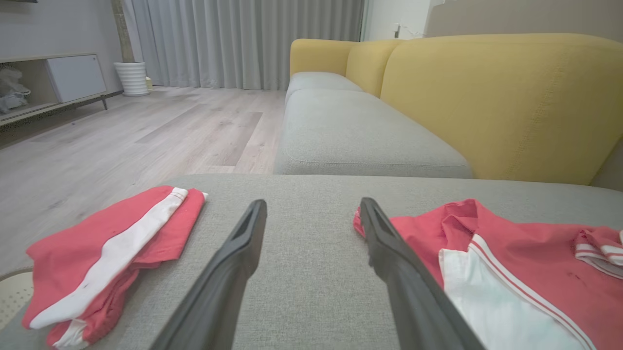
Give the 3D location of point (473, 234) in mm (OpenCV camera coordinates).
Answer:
(193, 58, 280)

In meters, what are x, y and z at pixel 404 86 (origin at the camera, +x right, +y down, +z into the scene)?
(0.483, -0.516, 1.223)

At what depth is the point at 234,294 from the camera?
71 mm

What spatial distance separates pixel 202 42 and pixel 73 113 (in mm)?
1936

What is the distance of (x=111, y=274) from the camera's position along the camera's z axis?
8.08 inches

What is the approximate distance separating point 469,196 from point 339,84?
5.454ft

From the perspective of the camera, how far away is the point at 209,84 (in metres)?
3.552

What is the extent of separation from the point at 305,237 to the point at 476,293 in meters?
0.186

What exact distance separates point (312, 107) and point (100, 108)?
247.6cm

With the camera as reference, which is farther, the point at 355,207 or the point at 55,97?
the point at 55,97

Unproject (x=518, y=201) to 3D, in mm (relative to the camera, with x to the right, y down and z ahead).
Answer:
(359, 28, 401)

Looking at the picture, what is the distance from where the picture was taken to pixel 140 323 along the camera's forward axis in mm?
206

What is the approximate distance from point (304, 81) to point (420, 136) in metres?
1.332

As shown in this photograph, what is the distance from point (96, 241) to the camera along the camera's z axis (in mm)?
235

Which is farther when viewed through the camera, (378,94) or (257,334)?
(378,94)

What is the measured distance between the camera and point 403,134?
753 mm

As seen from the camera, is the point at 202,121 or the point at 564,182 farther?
the point at 202,121

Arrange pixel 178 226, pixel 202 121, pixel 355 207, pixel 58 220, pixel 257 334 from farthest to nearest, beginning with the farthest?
pixel 202 121 > pixel 58 220 > pixel 355 207 > pixel 178 226 > pixel 257 334

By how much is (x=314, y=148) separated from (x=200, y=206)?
1.256 ft

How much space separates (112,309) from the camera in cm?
19.9

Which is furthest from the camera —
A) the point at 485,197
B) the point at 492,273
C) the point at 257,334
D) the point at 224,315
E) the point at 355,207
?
the point at 485,197

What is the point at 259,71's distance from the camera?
349.1 centimetres

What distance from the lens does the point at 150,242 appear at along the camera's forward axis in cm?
26.1
